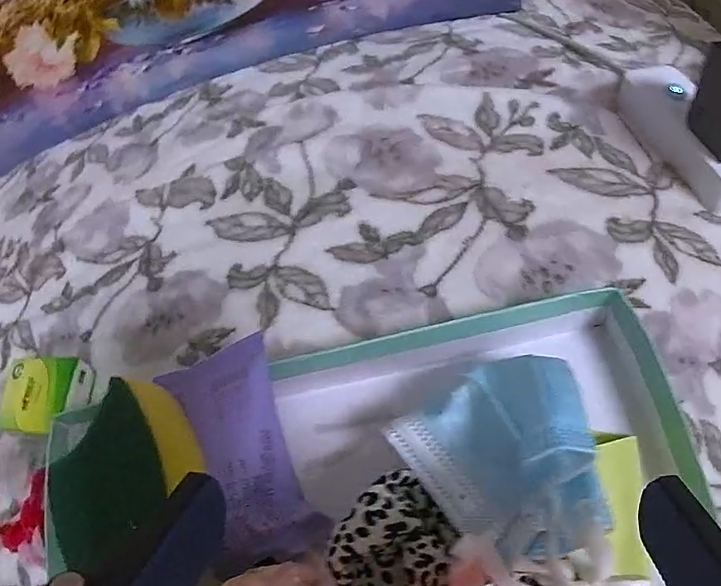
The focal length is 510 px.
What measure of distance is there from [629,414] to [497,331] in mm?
72

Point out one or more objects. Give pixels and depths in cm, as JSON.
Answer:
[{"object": "white power strip", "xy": [687, 142], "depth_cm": 25.3}, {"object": "blue face mask", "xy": [519, 442], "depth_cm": 14.6}, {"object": "shallow mint-rimmed box", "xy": [635, 342], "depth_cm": 19.9}, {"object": "leopard scrunchie", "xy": [390, 545], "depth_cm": 15.7}, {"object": "green-yellow sponge", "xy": [121, 467], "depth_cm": 17.9}, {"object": "purple pack", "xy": [254, 442], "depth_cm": 19.8}]

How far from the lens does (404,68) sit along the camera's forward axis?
37.6 centimetres

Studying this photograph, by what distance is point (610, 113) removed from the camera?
304 mm

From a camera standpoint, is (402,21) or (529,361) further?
(402,21)

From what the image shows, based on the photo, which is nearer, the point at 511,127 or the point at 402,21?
the point at 511,127

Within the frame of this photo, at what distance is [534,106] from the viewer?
315mm

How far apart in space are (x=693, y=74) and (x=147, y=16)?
1.528 ft

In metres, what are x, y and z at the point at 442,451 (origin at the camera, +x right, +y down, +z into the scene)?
(0.029, 0.056, 0.174)

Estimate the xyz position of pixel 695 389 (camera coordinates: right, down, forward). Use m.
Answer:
(0.159, 0.044, 0.201)

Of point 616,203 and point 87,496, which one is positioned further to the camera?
point 616,203

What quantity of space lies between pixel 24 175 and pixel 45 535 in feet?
1.272

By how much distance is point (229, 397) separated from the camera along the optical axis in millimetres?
209

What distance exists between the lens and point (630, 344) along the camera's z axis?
203mm

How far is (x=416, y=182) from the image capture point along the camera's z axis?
304 mm

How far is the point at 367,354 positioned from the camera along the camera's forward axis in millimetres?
223

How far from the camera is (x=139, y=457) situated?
0.175 m

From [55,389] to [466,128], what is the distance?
30.2 centimetres
